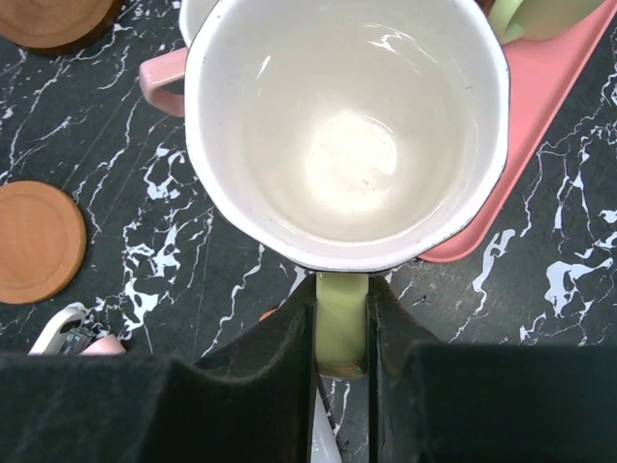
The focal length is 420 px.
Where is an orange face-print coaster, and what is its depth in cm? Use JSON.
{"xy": [24, 227], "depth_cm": 30.5}
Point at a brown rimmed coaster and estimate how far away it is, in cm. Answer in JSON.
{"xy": [55, 25], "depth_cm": 31.6}
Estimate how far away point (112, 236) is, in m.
0.310
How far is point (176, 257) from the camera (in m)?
0.308
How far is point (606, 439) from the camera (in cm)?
3.0
